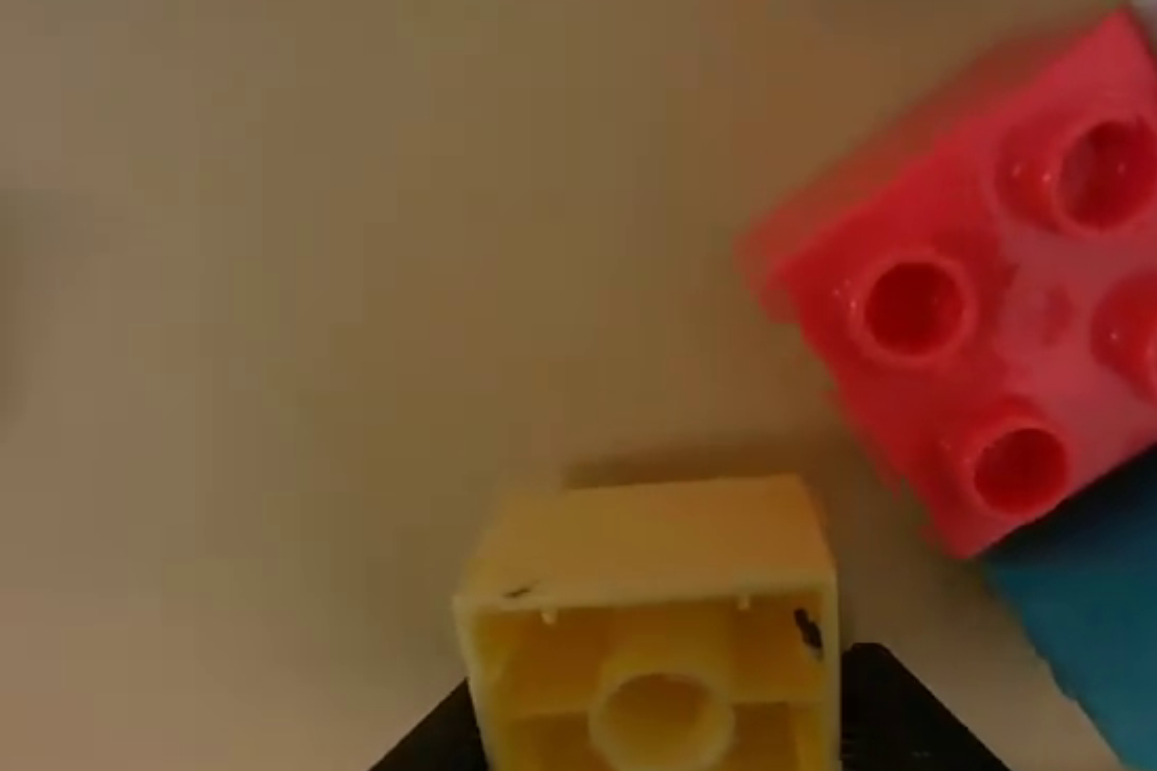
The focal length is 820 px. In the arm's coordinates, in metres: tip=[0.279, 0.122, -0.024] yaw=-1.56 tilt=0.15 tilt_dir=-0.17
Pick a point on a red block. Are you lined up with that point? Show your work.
Red block: pixel (1042, 276)
Where the gripper would land: (687, 696)
Offset right in the picture ≈ 0.027 m
Offset up in the picture ≈ 0.052 m
Picture right, in the arm's axes = (cos(yaw), sin(yaw)) = (cos(-1.56), sin(-1.56)) = (0.011, -1.000)
Picture up, in the arm's axes = (-sin(yaw), cos(yaw)) = (1.000, 0.011)
Move = offset right × picture right + offset up × picture up = 0.027 × (0.011, -1.000) + 0.052 × (1.000, 0.011) = (0.052, -0.026) m
Goal = tip + move = (0.279, 0.122) + (0.052, -0.026) = (0.331, 0.096) m
Length of the move = √(0.052² + (-0.026)²) = 0.058 m
Lined up (within 0.02 m)? 0.058 ≥ 0.02, so no
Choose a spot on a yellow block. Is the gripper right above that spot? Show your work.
Yellow block: pixel (668, 696)
Where the gripper would land: (687, 696)
Offset right in the picture ≈ -0.003 m
Offset up in the picture ≈ 0.013 m
Picture right, in the arm's axes = (cos(yaw), sin(yaw)) = (cos(-1.56), sin(-1.56)) = (0.011, -1.000)
Picture up, in the arm's axes = (-sin(yaw), cos(yaw)) = (1.000, 0.011)
Move = offset right × picture right + offset up × picture up = -0.003 × (0.011, -1.000) + 0.013 × (1.000, 0.011) = (0.013, 0.003) m
Goal = tip + move = (0.279, 0.122) + (0.013, 0.003) = (0.292, 0.125) m
Length of the move = √(0.013² + 0.003²) = 0.013 m
Lined up (within 0.02 m)? 0.013 < 0.02, so yes
